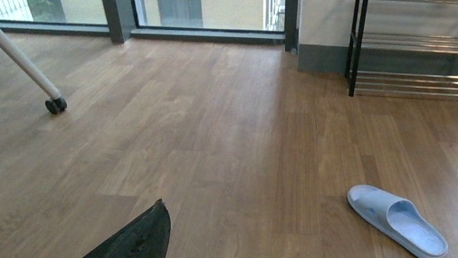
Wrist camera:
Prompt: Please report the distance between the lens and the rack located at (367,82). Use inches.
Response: I'd say 54.4 inches.

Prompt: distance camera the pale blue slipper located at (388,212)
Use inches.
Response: Approximately 28.9 inches.

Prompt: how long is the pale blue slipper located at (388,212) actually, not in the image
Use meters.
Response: I'd guess 0.227 meters.

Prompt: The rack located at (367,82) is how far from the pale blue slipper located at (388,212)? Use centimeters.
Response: Around 75.1 centimeters, point to point.

